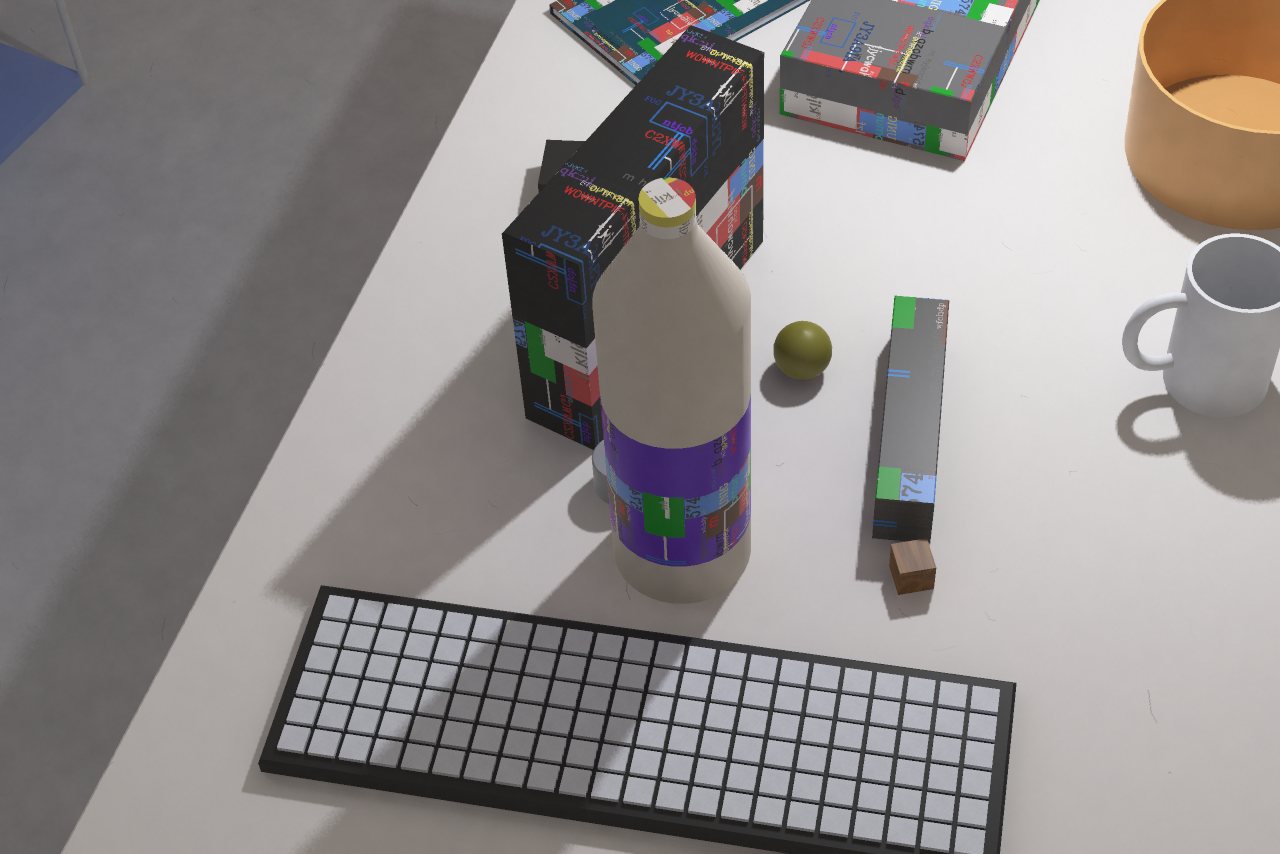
Depth to the spot at pixel <754, 463>, please.
A: 3.0 m
B: 6.7 m
C: 0.6 m
D: 1.4 m

D

Quick one: the bottle at <675, 402> or the box at <911, 420>, which is farther out from the camera?
A: the bottle
B: the box

B

The block at <912, 566> is how far from the camera?
A: 3.7 m
B: 2.2 m
C: 0.8 m
D: 1.3 m

D

Distance, the block at <912, 566> to the box at <911, 420> in meters? No need to be exact.

0.1 m.

What depth would a depth sensor at the camera report for the keyboard at <643, 729>?
A: 0.3 m
B: 0.6 m
C: 1.2 m
D: 2.7 m

C

Please report the distance between the lens and the spot at pixel <361, 673>.
A: 4.3 m
B: 7.9 m
C: 1.3 m
D: 2.3 m

C

Could you estimate how far the spot at pixel <177, 252> is from the camera?
A: 2.5 m
B: 4.8 m
C: 1.3 m
D: 9.2 m

A

